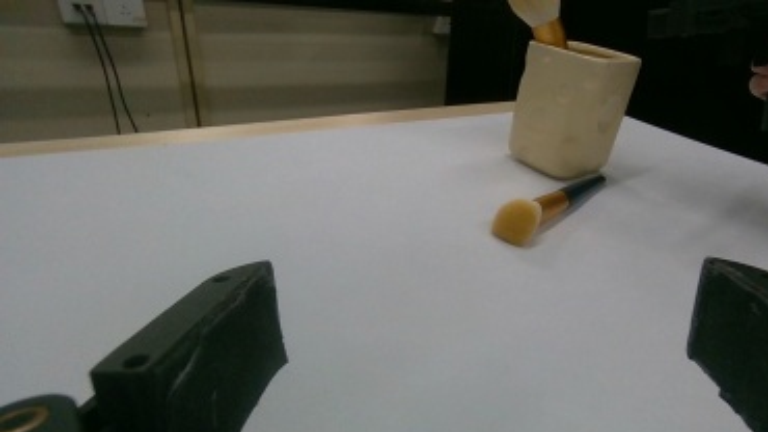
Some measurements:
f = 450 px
Operator: What's the actual width across the cup (metres)? Format: JSON
Robot: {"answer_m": 0.096}
Operator: Checking: how far is the makeup brush seen at (x=524, y=212) from my camera right now (metres)? Format: JSON
Robot: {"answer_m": 0.305}
Operator: Tell me the distance between the makeup brush seen at (x=524, y=212) and the cup seen at (x=578, y=79). In metres, please. Format: JSON
Robot: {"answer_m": 0.144}
Operator: Say the depth of the cup. In metres, please. Format: JSON
Robot: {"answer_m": 0.370}
